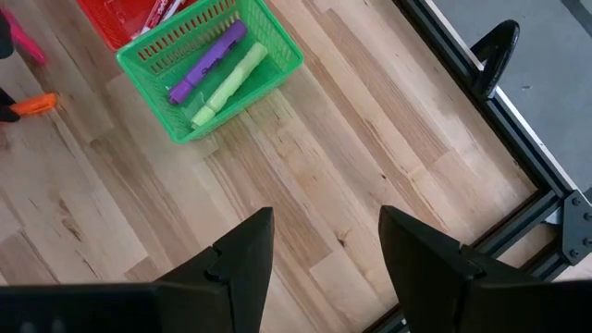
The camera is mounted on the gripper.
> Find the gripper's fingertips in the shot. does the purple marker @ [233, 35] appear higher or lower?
The purple marker @ [233, 35] is higher in the shot.
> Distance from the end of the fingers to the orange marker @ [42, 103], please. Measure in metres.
The separation between the fingertips and the orange marker @ [42, 103] measures 0.378 metres.
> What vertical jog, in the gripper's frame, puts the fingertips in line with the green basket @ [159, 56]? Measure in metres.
In gripper coordinates, the vertical correction needed to align with the green basket @ [159, 56] is 0.053 metres up.
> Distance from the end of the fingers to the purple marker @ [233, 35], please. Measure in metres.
The separation between the fingertips and the purple marker @ [233, 35] measures 0.295 metres.
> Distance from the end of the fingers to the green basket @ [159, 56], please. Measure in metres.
The separation between the fingertips and the green basket @ [159, 56] measures 0.297 metres.
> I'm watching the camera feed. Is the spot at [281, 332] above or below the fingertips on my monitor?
In the photo, the spot at [281, 332] is below the fingertips.
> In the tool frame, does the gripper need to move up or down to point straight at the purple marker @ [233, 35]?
For pointing at the purple marker @ [233, 35], the required vertical shift in the gripper's frame is up.
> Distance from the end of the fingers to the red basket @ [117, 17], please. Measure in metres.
The separation between the fingertips and the red basket @ [117, 17] measures 0.381 metres.
